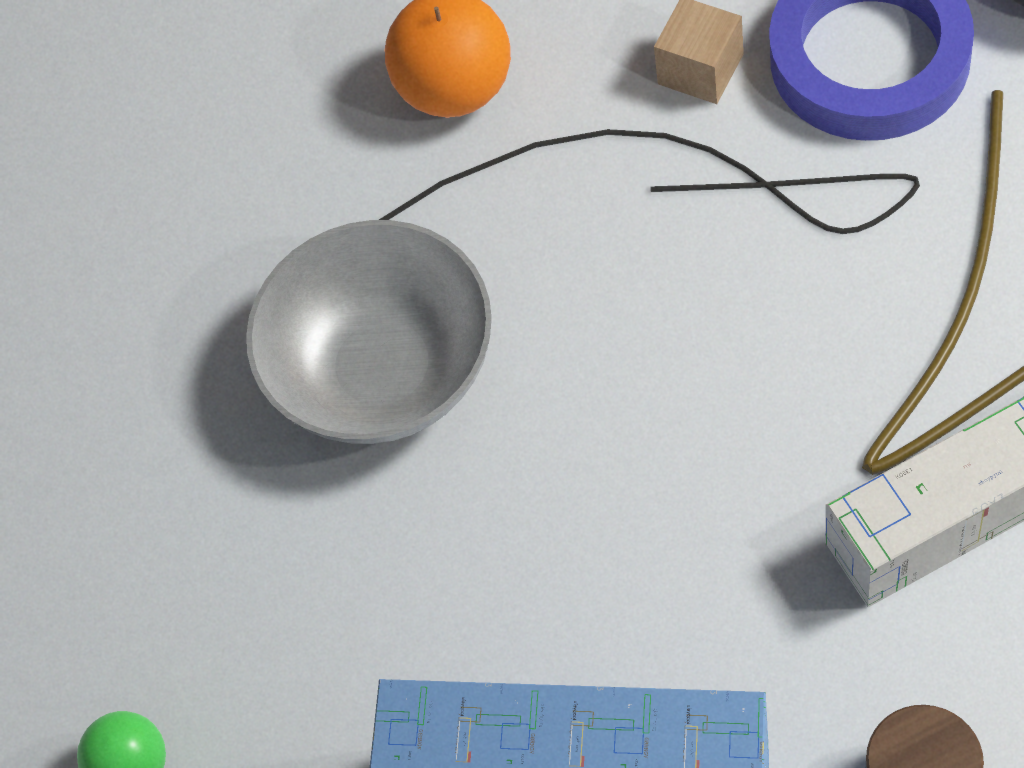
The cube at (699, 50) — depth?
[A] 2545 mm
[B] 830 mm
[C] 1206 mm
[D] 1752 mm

[C] 1206 mm

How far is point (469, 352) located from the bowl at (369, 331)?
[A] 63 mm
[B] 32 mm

[A] 63 mm

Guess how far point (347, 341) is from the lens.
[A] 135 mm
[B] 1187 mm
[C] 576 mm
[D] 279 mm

[B] 1187 mm

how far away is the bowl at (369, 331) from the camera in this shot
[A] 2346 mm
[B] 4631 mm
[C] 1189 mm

[C] 1189 mm

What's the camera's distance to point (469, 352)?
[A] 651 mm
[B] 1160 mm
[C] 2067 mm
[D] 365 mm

[B] 1160 mm

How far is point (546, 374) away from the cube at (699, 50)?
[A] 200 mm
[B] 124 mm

[A] 200 mm

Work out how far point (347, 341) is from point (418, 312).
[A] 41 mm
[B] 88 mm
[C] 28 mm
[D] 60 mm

[A] 41 mm

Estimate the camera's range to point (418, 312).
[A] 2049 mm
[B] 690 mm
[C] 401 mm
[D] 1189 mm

[D] 1189 mm

